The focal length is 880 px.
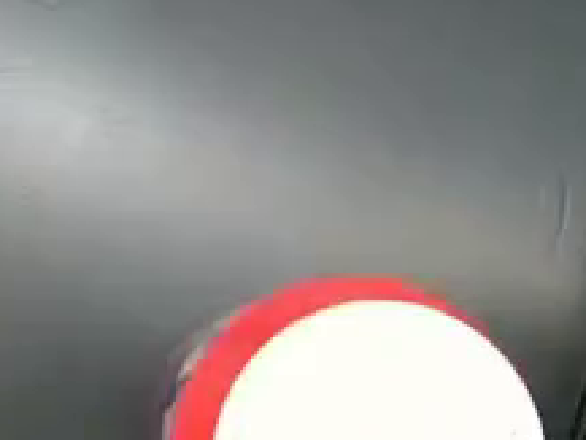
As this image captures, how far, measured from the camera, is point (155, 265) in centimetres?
25.2

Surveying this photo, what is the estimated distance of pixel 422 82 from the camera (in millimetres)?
274

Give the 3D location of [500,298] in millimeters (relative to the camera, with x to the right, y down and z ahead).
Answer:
(59, 24, 268)

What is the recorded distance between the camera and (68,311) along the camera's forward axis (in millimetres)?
246

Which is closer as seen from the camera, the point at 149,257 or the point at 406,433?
the point at 406,433

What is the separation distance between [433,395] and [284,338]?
2.3cm

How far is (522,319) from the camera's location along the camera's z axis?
268 mm

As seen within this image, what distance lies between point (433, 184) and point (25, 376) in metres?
0.132

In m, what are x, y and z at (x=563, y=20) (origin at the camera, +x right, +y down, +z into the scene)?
(0.078, -0.058, 0.283)

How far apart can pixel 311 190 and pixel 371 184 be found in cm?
1.8

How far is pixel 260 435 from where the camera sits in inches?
4.84

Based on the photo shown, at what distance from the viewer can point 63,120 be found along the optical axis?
254 mm

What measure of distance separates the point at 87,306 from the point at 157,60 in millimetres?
75

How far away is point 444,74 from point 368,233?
0.172 feet

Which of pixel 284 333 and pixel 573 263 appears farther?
pixel 573 263

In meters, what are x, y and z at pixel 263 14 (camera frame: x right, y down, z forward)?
(-0.010, -0.060, 0.269)

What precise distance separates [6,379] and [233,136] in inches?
3.81

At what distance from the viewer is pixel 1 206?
9.74 inches

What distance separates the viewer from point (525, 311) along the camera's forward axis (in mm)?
269

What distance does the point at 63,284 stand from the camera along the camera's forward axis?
0.247 metres

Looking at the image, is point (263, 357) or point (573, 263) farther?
point (573, 263)
